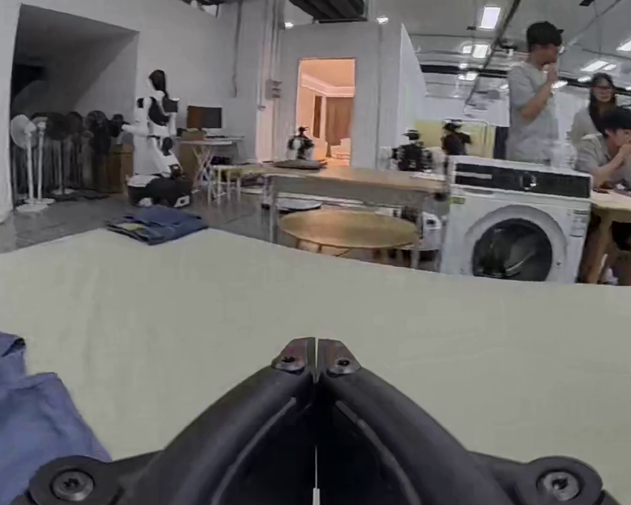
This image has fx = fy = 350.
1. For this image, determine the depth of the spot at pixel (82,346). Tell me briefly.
0.46 metres or so.
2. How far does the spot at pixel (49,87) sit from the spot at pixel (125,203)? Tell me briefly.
3.44 metres or so.
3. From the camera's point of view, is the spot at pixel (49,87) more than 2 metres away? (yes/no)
yes
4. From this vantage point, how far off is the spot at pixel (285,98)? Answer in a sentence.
Its depth is about 6.29 metres.
